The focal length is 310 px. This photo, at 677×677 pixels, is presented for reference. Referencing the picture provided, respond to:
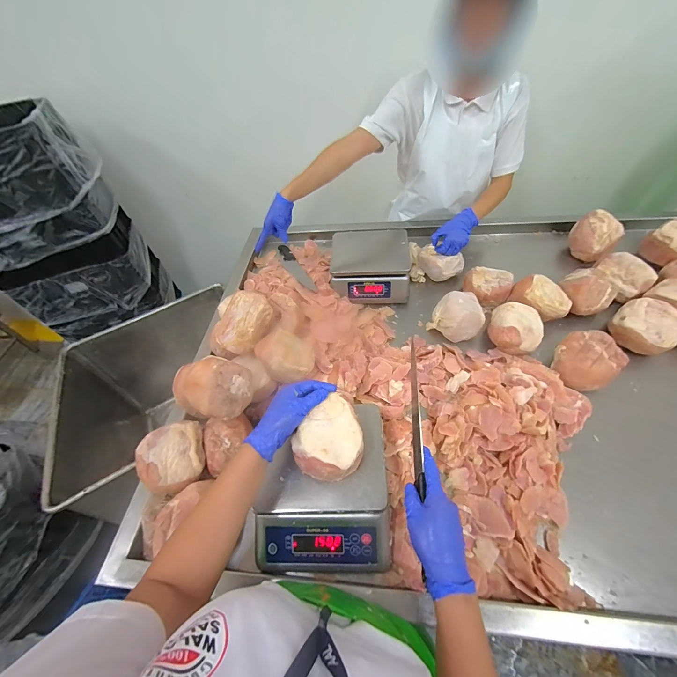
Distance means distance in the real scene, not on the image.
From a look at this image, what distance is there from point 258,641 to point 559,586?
48.2cm

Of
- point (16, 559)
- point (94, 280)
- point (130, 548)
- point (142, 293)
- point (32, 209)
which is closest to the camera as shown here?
point (130, 548)

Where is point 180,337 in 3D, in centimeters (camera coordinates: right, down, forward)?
(-72.4, -0.3, 139.8)

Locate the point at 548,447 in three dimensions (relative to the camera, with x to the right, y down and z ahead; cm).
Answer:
(40.5, 21.0, 58.7)

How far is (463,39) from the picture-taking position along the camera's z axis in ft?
2.466

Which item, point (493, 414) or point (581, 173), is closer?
point (493, 414)

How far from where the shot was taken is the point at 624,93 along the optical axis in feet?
3.907

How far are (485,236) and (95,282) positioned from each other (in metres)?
1.580

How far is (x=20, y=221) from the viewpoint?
109.5 centimetres

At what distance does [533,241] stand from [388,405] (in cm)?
81.1

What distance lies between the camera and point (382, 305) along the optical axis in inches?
35.76

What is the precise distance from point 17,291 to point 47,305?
106 mm

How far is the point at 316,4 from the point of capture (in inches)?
63.34

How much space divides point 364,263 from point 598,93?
1220mm

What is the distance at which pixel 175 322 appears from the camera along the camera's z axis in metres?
1.334

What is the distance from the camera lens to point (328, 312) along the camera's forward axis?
847 mm

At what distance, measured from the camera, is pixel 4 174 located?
3.276ft

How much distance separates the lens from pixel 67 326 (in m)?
1.443

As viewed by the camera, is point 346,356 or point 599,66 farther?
point 599,66

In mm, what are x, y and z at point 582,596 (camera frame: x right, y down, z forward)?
(383, 405, 479)

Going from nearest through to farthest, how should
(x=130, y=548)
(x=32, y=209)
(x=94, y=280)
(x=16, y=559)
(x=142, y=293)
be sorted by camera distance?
1. (x=130, y=548)
2. (x=16, y=559)
3. (x=32, y=209)
4. (x=94, y=280)
5. (x=142, y=293)

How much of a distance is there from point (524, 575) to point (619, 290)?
0.761 meters

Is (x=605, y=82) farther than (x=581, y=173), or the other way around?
(x=581, y=173)
